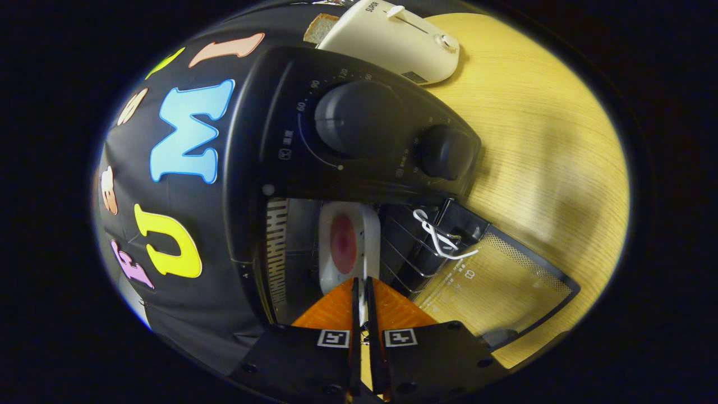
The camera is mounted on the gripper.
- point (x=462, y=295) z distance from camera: 0.128 m.
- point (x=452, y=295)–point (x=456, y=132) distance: 0.160 m.
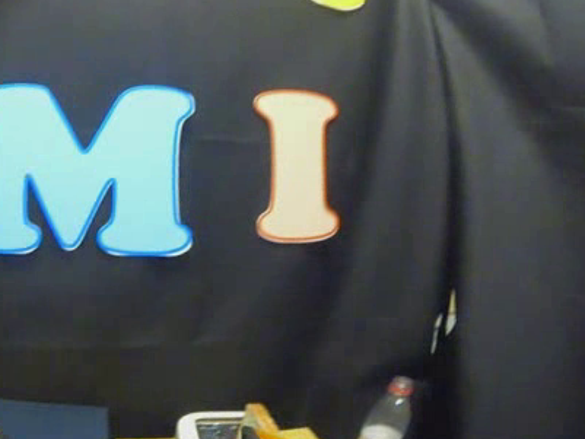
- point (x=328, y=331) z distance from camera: 0.981 m.
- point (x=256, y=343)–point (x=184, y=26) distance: 0.729 m.
